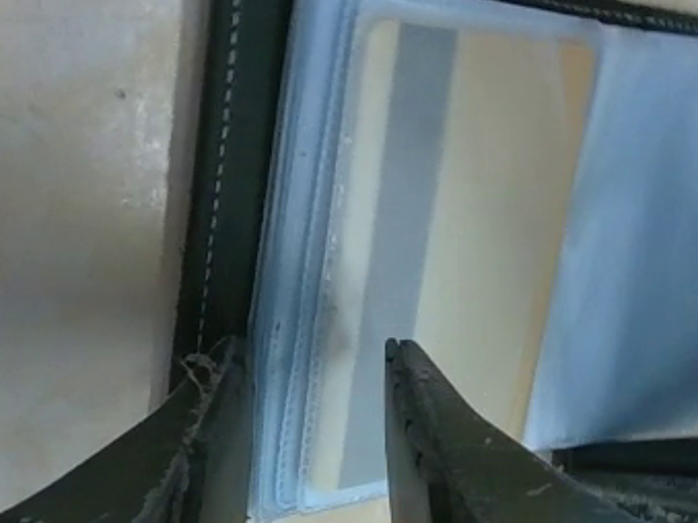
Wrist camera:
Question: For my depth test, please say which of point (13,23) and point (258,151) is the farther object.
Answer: point (258,151)

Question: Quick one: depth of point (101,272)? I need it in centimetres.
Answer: around 14.1 cm

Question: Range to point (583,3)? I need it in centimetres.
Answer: around 18.1 cm

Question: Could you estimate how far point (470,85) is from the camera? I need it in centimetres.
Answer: around 16.2 cm

